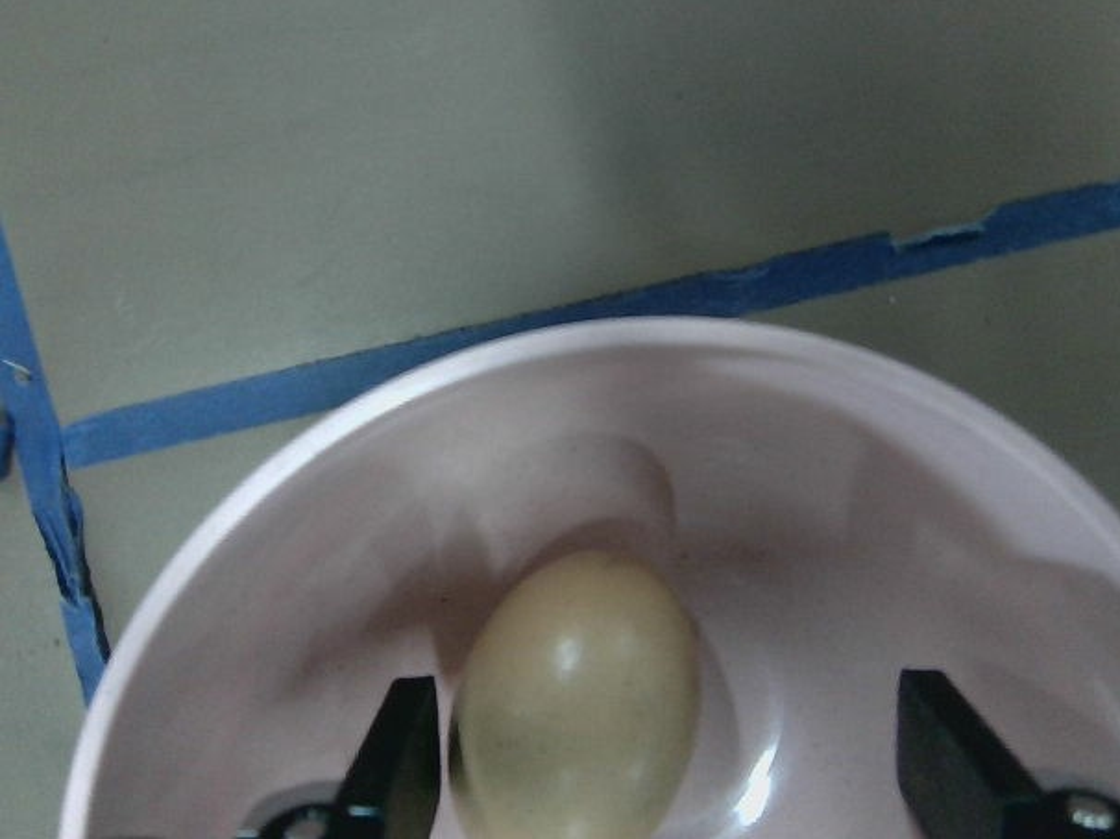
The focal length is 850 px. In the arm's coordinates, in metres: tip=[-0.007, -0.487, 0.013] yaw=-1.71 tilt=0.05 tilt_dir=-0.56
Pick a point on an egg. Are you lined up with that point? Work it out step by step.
Egg: at (573, 690)
Spot straight below the gripper: (662, 705)
Offset right in the picture ≈ -0.017 m
Offset up in the picture ≈ 0.011 m
Picture right, in the arm's axes = (cos(yaw), sin(yaw)) = (cos(-1.71), sin(-1.71)) = (-0.139, -0.990)
Picture up, in the arm's axes = (-sin(yaw), cos(yaw)) = (0.990, -0.139)
Move = offset right × picture right + offset up × picture up = -0.017 × (-0.139, -0.990) + 0.011 × (0.990, -0.139) = (0.013, 0.015) m
New position = tip + move = (-0.007, -0.487) + (0.013, 0.015) = (0.006, -0.472) m
Length of the move = √(0.013² + 0.015²) = 0.01985 m
Lined up (within 0.02 m)? 0.01985 < 0.02, so yes
